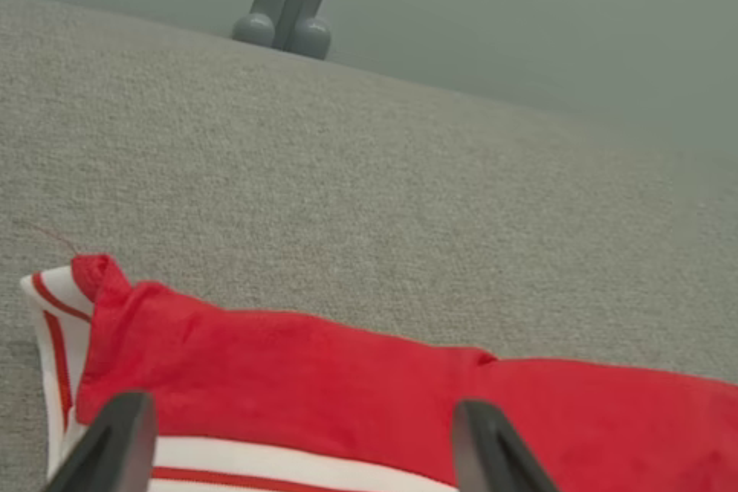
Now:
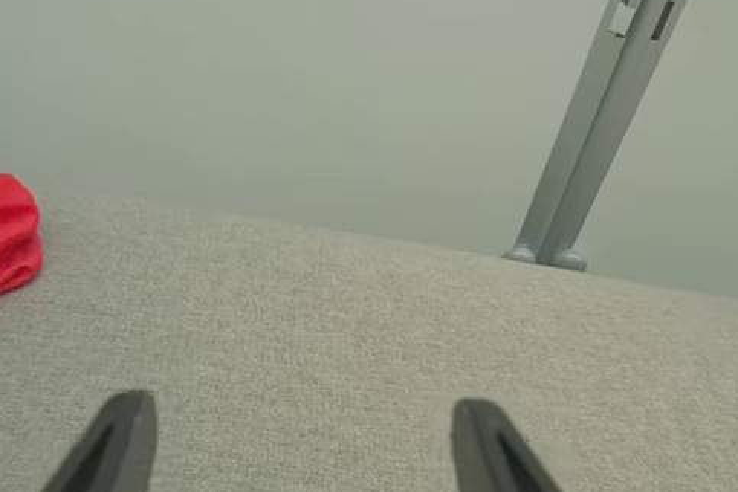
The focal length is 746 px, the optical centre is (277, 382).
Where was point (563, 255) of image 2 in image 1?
[304, 25]
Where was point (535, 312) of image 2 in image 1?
[233, 116]
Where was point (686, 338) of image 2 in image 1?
[403, 149]
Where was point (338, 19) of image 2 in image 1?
out of view
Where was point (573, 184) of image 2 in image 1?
out of view
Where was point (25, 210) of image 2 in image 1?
out of view
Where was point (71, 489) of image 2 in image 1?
on the gripper
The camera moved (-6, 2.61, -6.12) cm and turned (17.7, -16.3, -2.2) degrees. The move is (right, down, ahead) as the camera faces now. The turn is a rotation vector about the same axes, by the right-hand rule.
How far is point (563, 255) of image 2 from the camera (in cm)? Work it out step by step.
Match in image 1: (304, 25)
Lens distortion: small
Corrected for the turn = (304, 25) rotated by (-17.7, 16.3, 2.2) degrees = (523, 274)
Disparity in x = 523 − 563 = -40 px
Pixels from centre = 523 − 277 = 246 px
Depth = (focal length × move right − pixels from centre × move ahead) ÷ disparity = (746 × (-6) − 246 × (-6.12)) ÷ (-40) = (-4476 − (-1505.52)) ÷ (-40) = -2970.48 ÷ (-40) = 74.3 cm
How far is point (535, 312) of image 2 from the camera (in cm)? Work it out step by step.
Match in image 1: (233, 116)
Lens distortion: small
Corrected for the turn = (233, 116) rotated by (-17.7, 16.3, 2.2) degrees = (452, 358)
Disparity in x = 452 − 535 = -83 px
Pixels from centre = 452 − 277 = 175 px
Depth = (focal length × move right − pixels from centre × move ahead) ÷ disparity = (746 × (-6) − 175 × (-6.12)) ÷ (-83) = (-4476 − (-1071)) ÷ (-83) = -3405 ÷ (-83) = 41.0 cm
